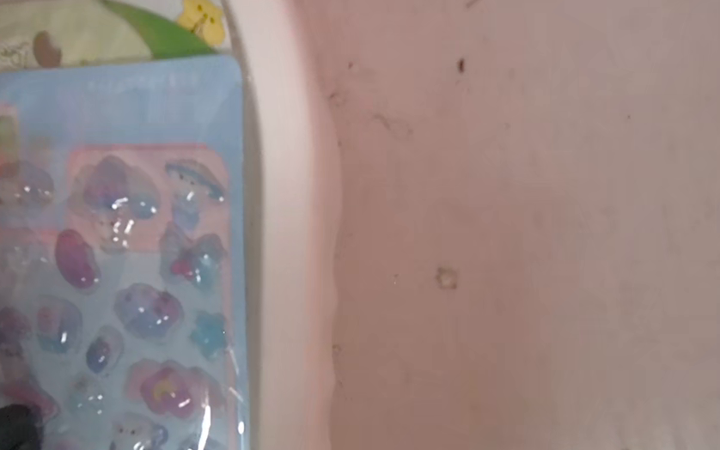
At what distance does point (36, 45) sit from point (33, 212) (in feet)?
0.115

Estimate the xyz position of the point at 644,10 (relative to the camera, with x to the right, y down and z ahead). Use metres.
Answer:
(0.050, -0.035, 0.116)

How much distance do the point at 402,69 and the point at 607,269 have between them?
5.4 cm

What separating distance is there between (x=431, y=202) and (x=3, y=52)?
0.326ft

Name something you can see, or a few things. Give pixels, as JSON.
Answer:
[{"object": "shallow white plastic storage box", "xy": [286, 212]}]

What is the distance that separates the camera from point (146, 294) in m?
0.127

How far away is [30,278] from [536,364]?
11.7 centimetres

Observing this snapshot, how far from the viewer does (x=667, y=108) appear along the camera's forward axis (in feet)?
0.378

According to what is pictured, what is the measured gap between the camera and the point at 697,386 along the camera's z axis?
11.5cm

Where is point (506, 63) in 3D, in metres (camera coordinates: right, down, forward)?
(0.027, -0.028, 0.120)

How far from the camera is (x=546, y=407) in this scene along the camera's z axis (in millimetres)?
121

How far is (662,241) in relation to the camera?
11.6 cm

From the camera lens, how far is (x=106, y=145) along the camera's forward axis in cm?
12.3

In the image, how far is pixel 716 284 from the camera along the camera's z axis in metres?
0.114

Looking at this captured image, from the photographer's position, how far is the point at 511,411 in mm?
122
